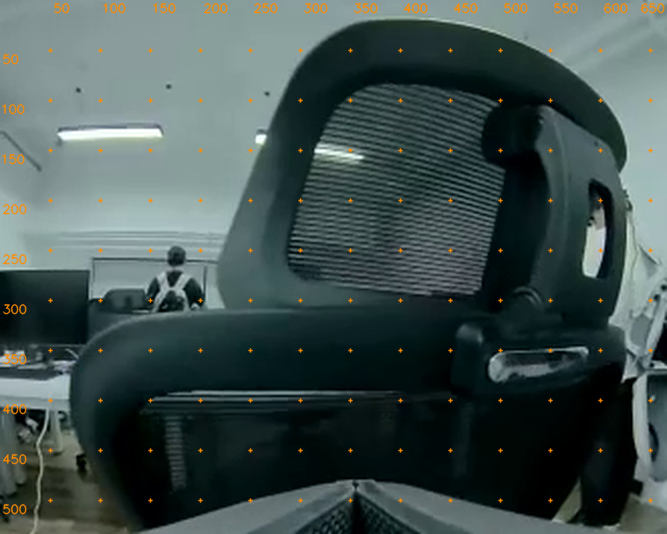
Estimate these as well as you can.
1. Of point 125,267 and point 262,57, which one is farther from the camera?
point 125,267
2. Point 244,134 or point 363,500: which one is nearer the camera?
point 363,500
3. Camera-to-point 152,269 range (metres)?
4.21 m
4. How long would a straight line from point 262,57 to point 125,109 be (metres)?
1.83 m
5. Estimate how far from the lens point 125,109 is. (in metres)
3.26 m
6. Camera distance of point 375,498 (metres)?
0.08 m
